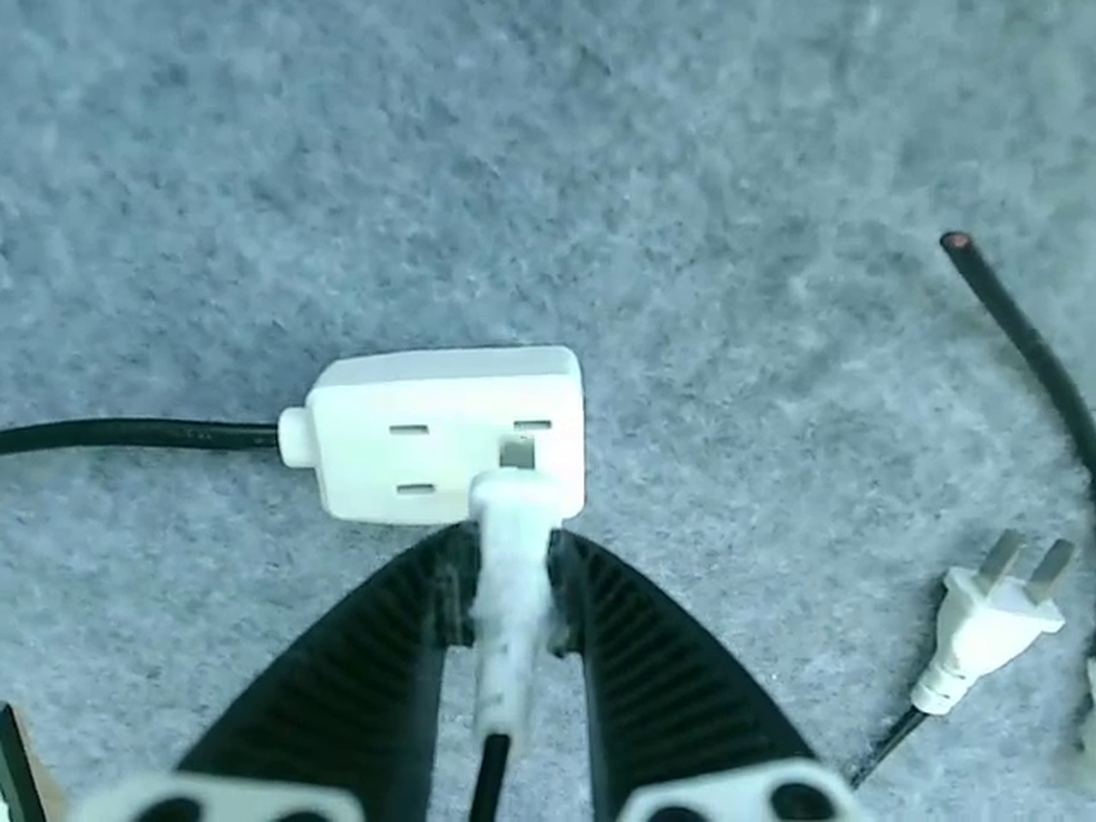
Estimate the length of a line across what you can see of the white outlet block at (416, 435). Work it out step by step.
Real size ≈ 5.7 cm
Opposite edges: (278, 435), (583, 435)
Size in pixels = 583 - 278 = 305 px
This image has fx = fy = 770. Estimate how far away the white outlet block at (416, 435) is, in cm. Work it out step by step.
Distance = focal length · real size / size in pixels = 770 · 5.7 / 305 = 14.4 cm
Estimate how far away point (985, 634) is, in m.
0.170
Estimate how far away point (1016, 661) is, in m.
0.188
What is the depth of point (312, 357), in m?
0.152
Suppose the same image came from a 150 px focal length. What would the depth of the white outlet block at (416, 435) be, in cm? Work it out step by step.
Distance = focal length · real size / size in pixels = 150 · 5.7 / 305 = 2.8 cm
